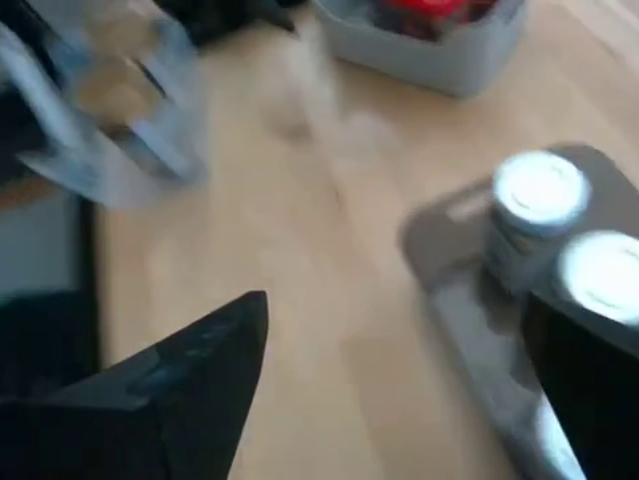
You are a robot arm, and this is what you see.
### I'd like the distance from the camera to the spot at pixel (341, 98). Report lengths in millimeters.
roughly 452 mm

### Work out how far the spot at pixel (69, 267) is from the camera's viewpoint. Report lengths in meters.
roughly 0.458 m

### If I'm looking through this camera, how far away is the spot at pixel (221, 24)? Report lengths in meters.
roughly 0.560 m

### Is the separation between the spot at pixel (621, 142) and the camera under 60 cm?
yes

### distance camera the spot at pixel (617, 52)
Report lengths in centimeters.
roughly 37.5 cm

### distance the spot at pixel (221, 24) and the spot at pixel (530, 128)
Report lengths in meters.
roughly 0.404 m

